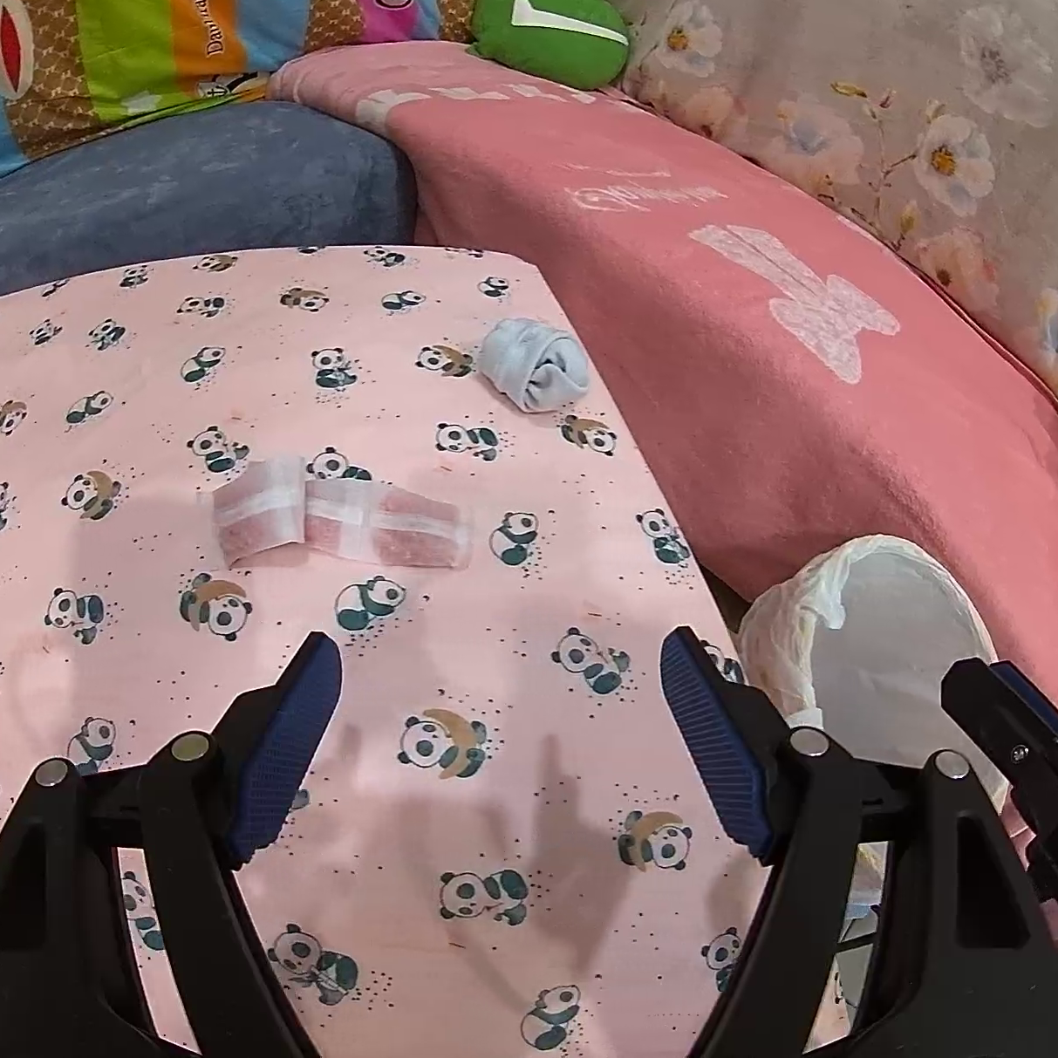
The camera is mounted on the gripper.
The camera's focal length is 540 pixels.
The balled pale blue sock at column 535, row 370 width, in cm? Return JSON.
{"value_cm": 6.5}
Can you tell how far the pink panda-print cloth at column 55, row 535 is from the camera, in cm? Return JSON.
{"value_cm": 20.1}
How far does the camera sit from the balled pale blue sock at column 535, row 370, in cm? Return JSON.
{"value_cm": 29.6}
Depth estimate for the blue cushion at column 142, row 195, please. [cm] Return JSON.
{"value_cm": 43.0}
What's the straight distance from the blue cushion at column 142, row 195 over to the pink panda-print cloth at column 55, row 535, in cm? Return JSON.
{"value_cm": 45.8}
